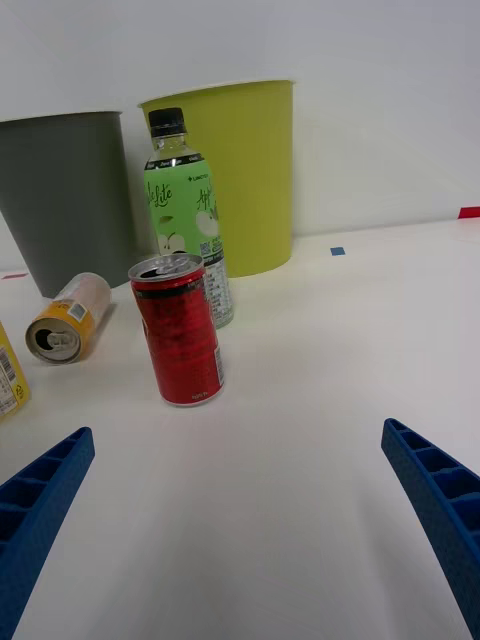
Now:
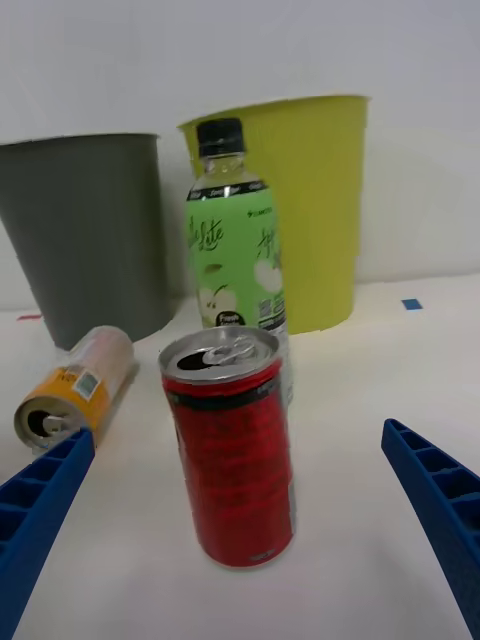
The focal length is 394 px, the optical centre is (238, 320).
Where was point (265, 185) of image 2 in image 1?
[201, 157]
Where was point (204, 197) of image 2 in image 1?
[157, 167]
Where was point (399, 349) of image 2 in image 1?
[318, 283]
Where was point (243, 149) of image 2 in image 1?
[184, 131]
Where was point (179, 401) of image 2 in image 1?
[142, 296]
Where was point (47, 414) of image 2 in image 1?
[50, 332]
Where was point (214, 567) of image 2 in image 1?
[171, 409]
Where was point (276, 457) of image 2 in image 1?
[204, 330]
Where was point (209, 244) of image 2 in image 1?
[162, 202]
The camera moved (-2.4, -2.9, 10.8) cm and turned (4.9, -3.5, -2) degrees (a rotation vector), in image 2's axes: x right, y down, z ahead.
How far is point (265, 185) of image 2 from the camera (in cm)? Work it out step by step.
Match in image 1: (201, 157)
Lens distortion: small
Corrected for the turn = (201, 157) rotated by (-4.9, 3.5, 2) degrees = (231, 195)
Disparity in x = 231 − 265 = -34 px
Pixels from centre = 231 − 238 = -7 px
Depth = (focal length × move right − pixels from centre × move ahead) / disparity = (394 × (-2.4) − (-7) × 10.8) / (-34) = (-945.6 − (-75.6)) / (-34) = -870 / (-34) = 25.6 cm
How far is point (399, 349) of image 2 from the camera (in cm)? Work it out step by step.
Match in image 1: (318, 283)
Lens distortion: small
Corrected for the turn = (318, 283) rotated by (-4.9, 3.5, 2) degrees = (344, 320)
Disparity in x = 344 − 399 = -55 px
Pixels from centre = 344 − 238 = 106 px
Depth = (focal length × move right − pixels from centre × move ahead) / disparity = (394 × (-2.4) − 106 × 10.8) / (-55) = (-945.6 − 1144.8) / (-55) = -2090.4 / (-55) = 38.0 cm
